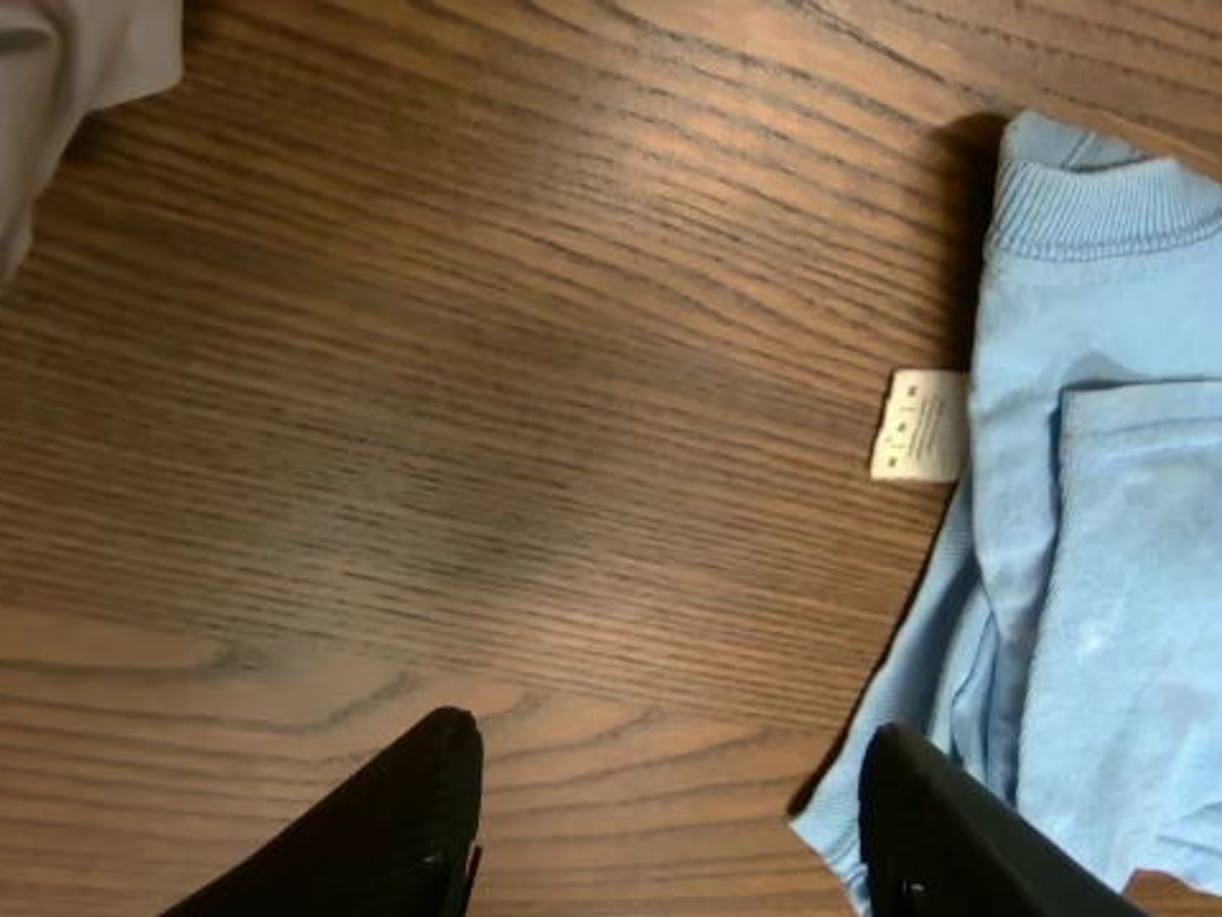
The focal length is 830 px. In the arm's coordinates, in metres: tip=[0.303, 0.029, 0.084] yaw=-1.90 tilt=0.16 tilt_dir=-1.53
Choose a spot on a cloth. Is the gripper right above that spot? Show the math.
Cloth: pixel (1192, 648)
Where the gripper would land: (609, 450)
Error right in the image ≈ 0.140 m
Error up in the image ≈ -0.051 m
Image right, in the arm's axes = (cos(yaw), sin(yaw)) = (cos(-1.90), sin(-1.90)) = (-0.323, -0.946)
Image up, in the arm's axes = (-sin(yaw), cos(yaw)) = (0.946, -0.323)
Move = error right * image right + error up * image up = 0.140 * (-0.323, -0.946) + (-0.051) * (0.946, -0.323) = (-0.093, -0.116) m
New position = tip + move = (0.303, 0.029) + (-0.093, -0.116) = (0.210, -0.087) m
Length of the move = sqrt((-0.093)^2 + (-0.116)^2) = 0.149 m
Lined up (within 0.02 m)? 0.149 >= 0.02, so no
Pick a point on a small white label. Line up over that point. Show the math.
Small white label: pixel (920, 447)
Where the gripper would land: (609, 450)
Error right in the image ≈ 0.072 m
Error up in the image ≈ -0.003 m
Image right, in the arm's axes = (cos(yaw), sin(yaw)) = (cos(-1.90), sin(-1.90)) = (-0.323, -0.946)
Image up, in the arm's axes = (-sin(yaw), cos(yaw)) = (0.946, -0.323)
Move = error right * image right + error up * image up = 0.072 * (-0.323, -0.946) + (-0.003) * (0.946, -0.323) = (-0.026, -0.067) m
New position = tip + move = (0.303, 0.029) + (-0.026, -0.067) = (0.277, -0.038) m
Length of the move = sqrt((-0.026)^2 + (-0.067)^2) = 0.072 m
Lined up before the move (within 0.02 m)? 0.072 >= 0.02, so no
